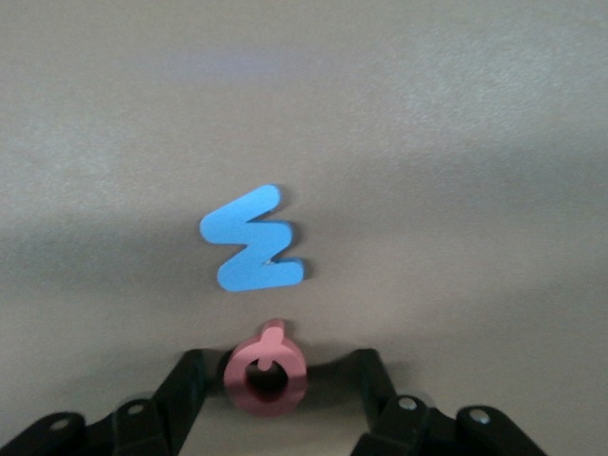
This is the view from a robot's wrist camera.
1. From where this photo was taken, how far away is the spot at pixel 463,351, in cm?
14.9 cm
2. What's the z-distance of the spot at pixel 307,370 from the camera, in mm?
150 mm
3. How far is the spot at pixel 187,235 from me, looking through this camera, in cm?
14.4 cm
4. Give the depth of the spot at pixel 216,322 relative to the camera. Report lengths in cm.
14.8 cm
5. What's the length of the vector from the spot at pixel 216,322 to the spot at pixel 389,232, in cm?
7.8 cm
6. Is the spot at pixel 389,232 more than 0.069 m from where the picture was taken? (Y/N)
Y
